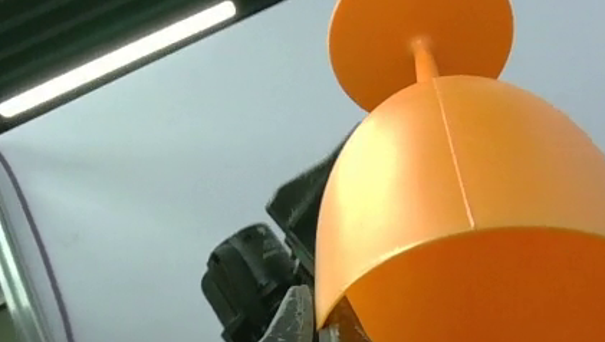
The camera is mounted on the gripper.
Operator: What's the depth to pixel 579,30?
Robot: 89.6 cm
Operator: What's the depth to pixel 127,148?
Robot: 92.4 cm
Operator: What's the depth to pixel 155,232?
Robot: 88.7 cm
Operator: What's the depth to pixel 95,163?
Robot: 92.5 cm
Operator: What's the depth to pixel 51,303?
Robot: 86.9 cm
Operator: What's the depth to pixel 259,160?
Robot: 89.7 cm
